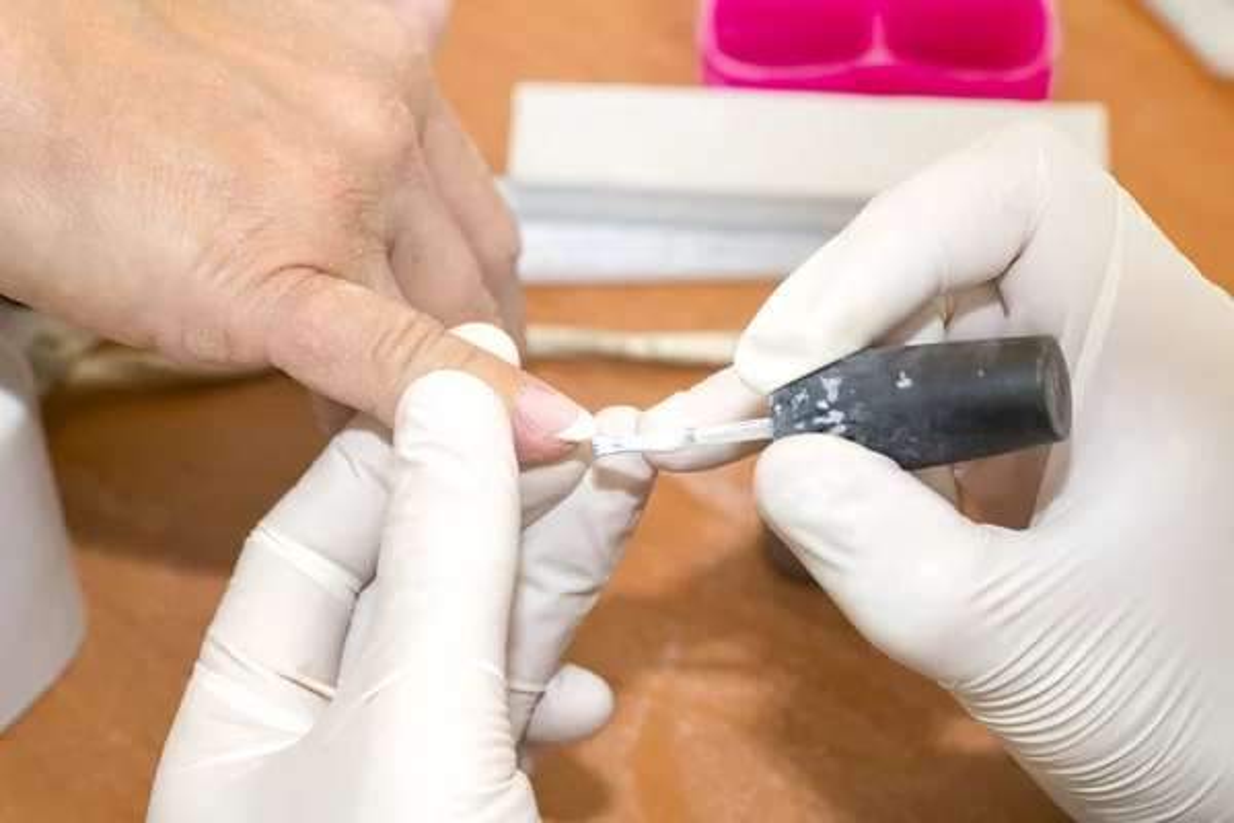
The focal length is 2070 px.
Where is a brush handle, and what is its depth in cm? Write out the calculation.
Position in the image: (936, 400)
Opposite edges: (772, 408), (1070, 394)
Span in the image = √((1070 − 772)² + (408 − 394)²) = 298 px
True span ≈ 4.6 cm
Distance = focal length × true span / span in the image = 2070 × 4.6 / 298 = 32.0 cm
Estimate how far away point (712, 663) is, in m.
0.406
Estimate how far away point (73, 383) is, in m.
0.445
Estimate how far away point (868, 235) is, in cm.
34.1
